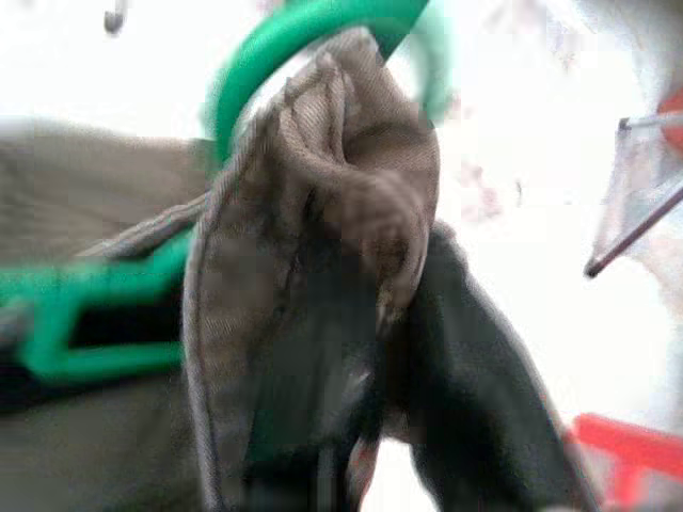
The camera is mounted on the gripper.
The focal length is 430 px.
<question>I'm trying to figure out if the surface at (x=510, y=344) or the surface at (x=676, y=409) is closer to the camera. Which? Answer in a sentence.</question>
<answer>Between the surface at (x=510, y=344) and the surface at (x=676, y=409), the one more in the foreground is the surface at (x=510, y=344).</answer>
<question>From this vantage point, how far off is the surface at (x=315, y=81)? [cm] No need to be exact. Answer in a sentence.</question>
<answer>Along the camera's viewing axis, the surface at (x=315, y=81) is 7 cm out.</answer>
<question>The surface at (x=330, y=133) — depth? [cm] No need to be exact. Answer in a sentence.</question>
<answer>In this image, the depth of the surface at (x=330, y=133) is roughly 7 cm.</answer>
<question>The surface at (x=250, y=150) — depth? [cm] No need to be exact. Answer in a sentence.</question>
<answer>From where the picture was taken, the surface at (x=250, y=150) is about 7 cm away.</answer>
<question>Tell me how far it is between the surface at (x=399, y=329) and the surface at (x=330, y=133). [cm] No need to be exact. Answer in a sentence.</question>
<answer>The distance from the surface at (x=399, y=329) to the surface at (x=330, y=133) is 3 cm.</answer>
